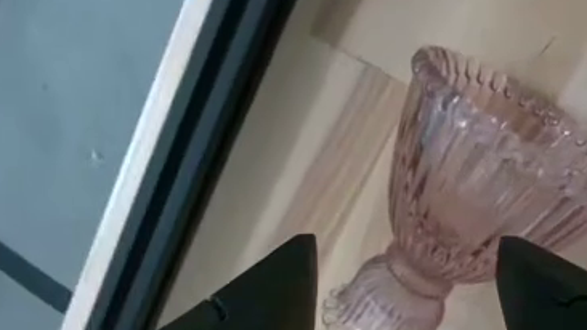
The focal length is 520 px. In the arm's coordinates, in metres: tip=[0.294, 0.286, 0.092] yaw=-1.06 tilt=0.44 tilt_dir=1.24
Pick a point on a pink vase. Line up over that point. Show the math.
Pink vase: pixel (502, 170)
Spot straight below the gripper: (437, 232)
Offset right in the image ≈ 0.017 m
Offset up in the image ≈ 0.018 m
Image right, in the arm's axes = (cos(yaw), sin(yaw)) = (cos(-1.06), sin(-1.06)) = (0.489, -0.872)
Image up, in the arm's axes = (-sin(yaw), cos(yaw)) = (0.872, 0.489)
Move = offset right × image right + offset up × image up = 0.017 × (0.489, -0.872) + 0.018 × (0.872, 0.489) = (0.024, -0.006) m
New position = tip + move = (0.294, 0.286) + (0.024, -0.006) = (0.318, 0.280) m
Distance to move = √(0.024² + (-0.006)²) = 0.025 m
Already lined up (within 0.02 m)? 0.025 ≥ 0.02, so no
